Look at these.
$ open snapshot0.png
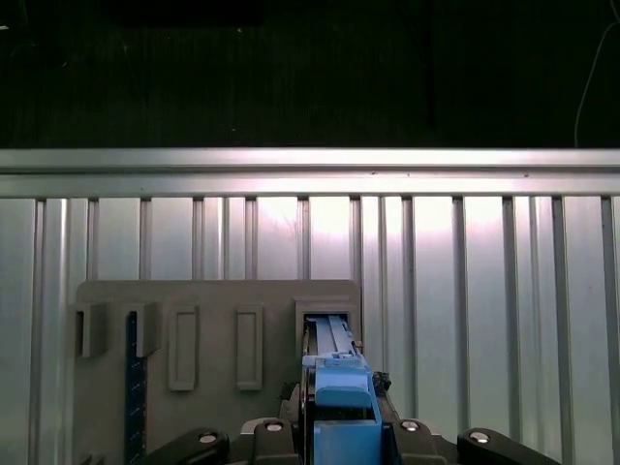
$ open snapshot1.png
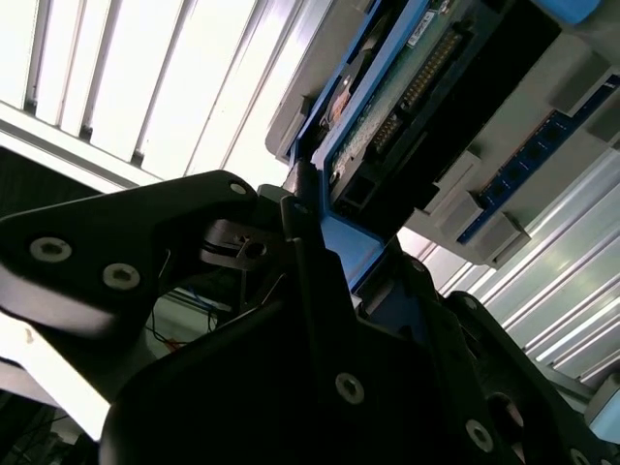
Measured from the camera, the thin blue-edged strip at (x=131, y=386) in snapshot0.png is 25 cm away.
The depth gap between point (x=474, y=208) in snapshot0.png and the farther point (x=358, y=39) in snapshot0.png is 81 cm.
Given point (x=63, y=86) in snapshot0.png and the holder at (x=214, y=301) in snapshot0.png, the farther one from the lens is point (x=63, y=86) in snapshot0.png.
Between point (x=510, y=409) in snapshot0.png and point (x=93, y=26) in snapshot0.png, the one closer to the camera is point (x=510, y=409) in snapshot0.png.
